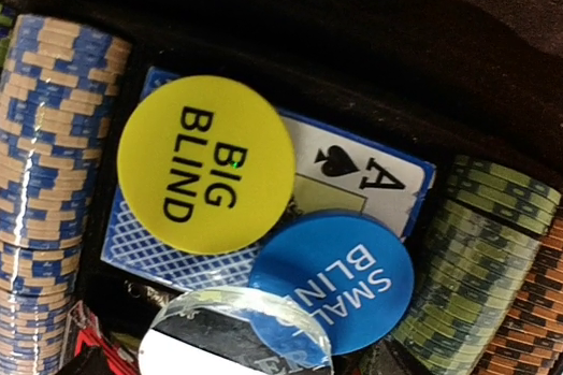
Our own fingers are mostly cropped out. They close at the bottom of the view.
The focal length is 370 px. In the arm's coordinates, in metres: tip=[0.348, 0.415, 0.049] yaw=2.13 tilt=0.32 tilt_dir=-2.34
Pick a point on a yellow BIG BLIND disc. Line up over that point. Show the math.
Yellow BIG BLIND disc: pixel (207, 153)
Where the gripper would land: (239, 368)
Offset right in the image: about -0.010 m
Offset up in the image: about 0.058 m
Image right, in the arm's axes = (cos(yaw), sin(yaw)) = (cos(2.13), sin(2.13)) = (-0.531, 0.848)
Image up, in the arm's axes = (-sin(yaw), cos(yaw)) = (-0.848, -0.531)
Move = offset right * image right + offset up * image up = -0.010 * (-0.531, 0.848) + 0.058 * (-0.848, -0.531) = (-0.044, -0.039) m
New position = tip + move = (0.348, 0.415) + (-0.044, -0.039) = (0.304, 0.376) m
Length of the move = sqrt((-0.044)^2 + (-0.039)^2) = 0.059 m
Already lined up (within 0.02 m)? 0.059 >= 0.02, so no
